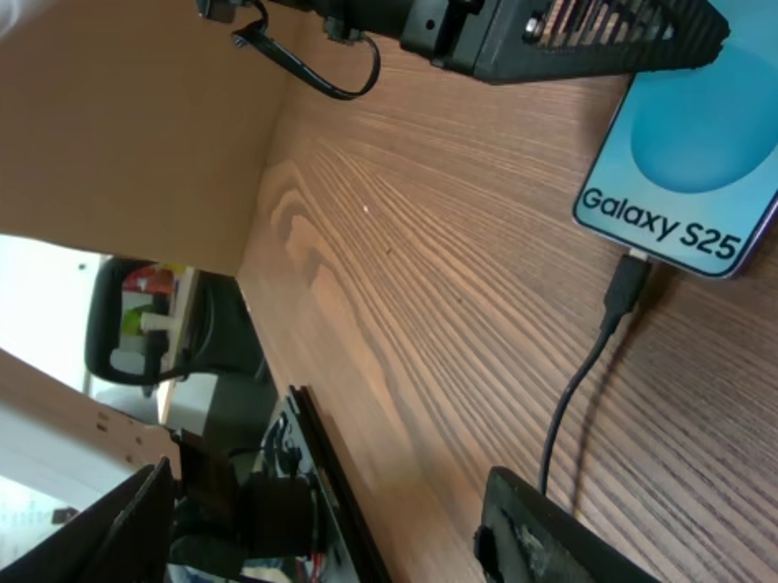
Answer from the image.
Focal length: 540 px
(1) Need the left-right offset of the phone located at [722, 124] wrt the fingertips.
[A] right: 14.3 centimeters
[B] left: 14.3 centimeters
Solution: [A] right: 14.3 centimeters
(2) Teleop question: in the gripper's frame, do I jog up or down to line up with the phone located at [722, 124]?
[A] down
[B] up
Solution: [B] up
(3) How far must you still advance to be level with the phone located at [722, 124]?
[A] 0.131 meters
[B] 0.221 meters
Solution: [A] 0.131 meters
